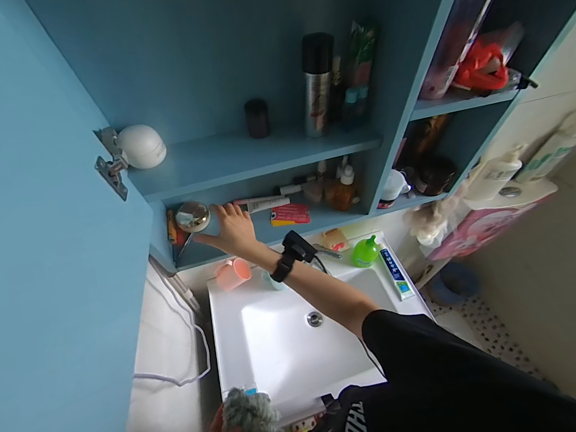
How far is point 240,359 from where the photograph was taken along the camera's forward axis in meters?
0.795

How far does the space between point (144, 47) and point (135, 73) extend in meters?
0.046

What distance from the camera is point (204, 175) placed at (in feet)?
1.608

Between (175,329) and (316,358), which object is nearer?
(175,329)

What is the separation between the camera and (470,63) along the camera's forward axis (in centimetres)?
38.4

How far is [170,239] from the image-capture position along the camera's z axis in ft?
1.777

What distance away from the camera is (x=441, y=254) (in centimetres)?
110.5

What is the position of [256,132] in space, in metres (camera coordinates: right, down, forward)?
(-0.057, -0.153, 0.467)

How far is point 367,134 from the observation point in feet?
1.541

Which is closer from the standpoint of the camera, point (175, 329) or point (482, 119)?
point (482, 119)

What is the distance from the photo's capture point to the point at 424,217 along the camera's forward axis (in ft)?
2.363

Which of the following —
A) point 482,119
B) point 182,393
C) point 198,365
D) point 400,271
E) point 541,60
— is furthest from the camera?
point 400,271

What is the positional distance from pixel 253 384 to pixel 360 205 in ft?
1.987

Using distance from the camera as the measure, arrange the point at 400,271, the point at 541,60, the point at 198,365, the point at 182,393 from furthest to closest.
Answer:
the point at 400,271 → the point at 198,365 → the point at 182,393 → the point at 541,60

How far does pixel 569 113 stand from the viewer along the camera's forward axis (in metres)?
0.740

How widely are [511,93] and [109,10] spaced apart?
661 mm

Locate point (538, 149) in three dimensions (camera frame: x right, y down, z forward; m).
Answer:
(0.845, -0.224, 0.861)

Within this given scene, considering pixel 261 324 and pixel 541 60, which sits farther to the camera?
pixel 261 324

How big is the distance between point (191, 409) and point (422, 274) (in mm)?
1170

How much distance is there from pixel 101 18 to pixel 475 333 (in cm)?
188.6

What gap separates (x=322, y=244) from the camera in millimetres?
879

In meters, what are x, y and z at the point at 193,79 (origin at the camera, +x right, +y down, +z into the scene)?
(-0.176, -0.253, 0.474)

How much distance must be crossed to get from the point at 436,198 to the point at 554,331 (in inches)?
47.18
